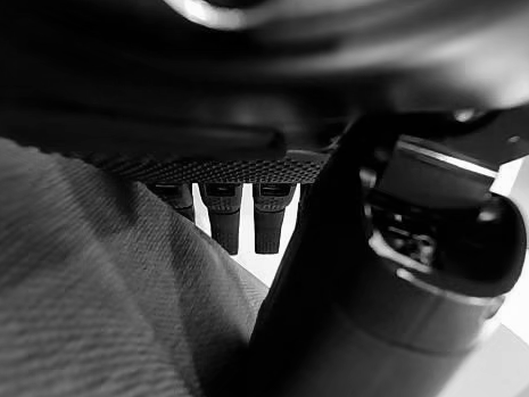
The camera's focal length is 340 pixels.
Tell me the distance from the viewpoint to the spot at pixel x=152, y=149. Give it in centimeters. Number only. 6.1
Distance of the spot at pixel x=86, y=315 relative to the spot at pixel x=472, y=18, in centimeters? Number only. 7.3
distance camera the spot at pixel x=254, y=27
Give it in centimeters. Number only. 4.7
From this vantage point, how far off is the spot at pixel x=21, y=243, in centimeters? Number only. 6.0
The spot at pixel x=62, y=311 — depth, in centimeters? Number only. 5.7
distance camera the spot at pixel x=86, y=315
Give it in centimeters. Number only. 5.9
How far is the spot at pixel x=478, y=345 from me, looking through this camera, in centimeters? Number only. 5.9
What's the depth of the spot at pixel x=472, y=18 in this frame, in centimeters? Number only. 4.5
